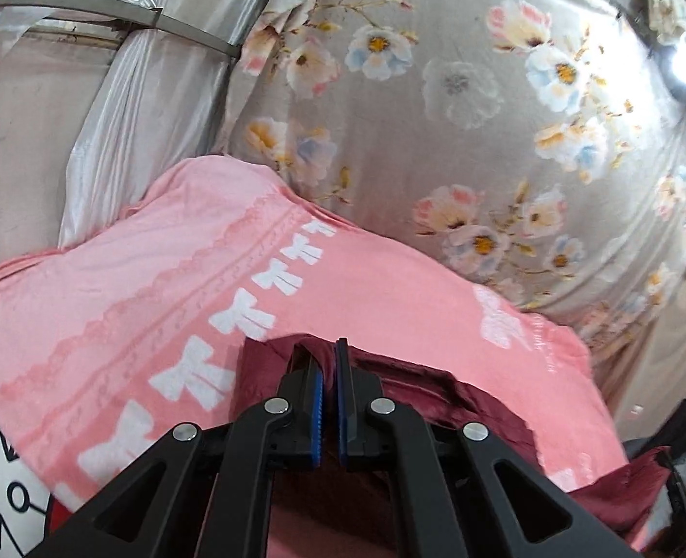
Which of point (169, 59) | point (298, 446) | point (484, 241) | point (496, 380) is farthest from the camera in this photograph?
point (484, 241)

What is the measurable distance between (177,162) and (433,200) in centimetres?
71.6

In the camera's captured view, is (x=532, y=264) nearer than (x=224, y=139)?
No

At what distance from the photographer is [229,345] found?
412 mm

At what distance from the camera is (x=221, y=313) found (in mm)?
456

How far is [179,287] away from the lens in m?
0.46

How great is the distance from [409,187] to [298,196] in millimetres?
333

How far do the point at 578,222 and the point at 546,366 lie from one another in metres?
0.46

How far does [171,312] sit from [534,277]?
1029mm

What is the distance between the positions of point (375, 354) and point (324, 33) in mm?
769

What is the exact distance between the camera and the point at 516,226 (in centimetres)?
79.1

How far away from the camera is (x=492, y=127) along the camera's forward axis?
63.0 cm

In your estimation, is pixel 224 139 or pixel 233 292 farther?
pixel 224 139

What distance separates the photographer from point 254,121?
0.75 metres

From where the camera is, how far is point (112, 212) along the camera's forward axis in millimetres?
499

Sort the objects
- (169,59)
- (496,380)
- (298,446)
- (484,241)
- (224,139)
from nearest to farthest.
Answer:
(298,446) < (169,59) < (496,380) < (224,139) < (484,241)

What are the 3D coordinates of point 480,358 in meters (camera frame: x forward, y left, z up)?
(0.641, -0.325, -0.189)

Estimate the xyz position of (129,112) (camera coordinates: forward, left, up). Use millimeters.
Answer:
(402, 410, 320)

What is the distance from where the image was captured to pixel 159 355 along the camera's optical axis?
33.8 cm

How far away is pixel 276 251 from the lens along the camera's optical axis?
0.68 meters

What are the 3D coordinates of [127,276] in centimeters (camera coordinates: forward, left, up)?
(41.4, 36.4, 0.1)

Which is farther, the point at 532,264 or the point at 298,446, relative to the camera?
the point at 532,264

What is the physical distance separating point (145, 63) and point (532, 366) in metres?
1.16
